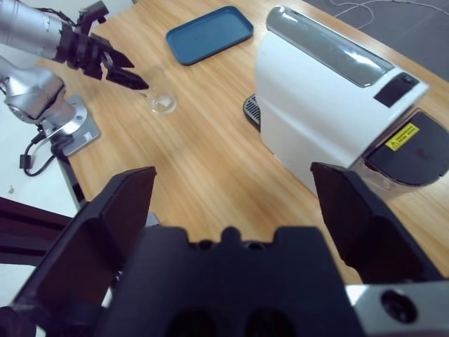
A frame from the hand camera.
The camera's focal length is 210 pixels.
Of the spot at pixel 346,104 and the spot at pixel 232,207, the spot at pixel 232,207 is lower.
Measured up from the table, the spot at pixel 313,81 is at 20.4cm.
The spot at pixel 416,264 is 32.4cm above the table.
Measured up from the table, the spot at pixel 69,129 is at 2.2cm.
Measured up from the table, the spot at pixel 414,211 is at 0.0cm.
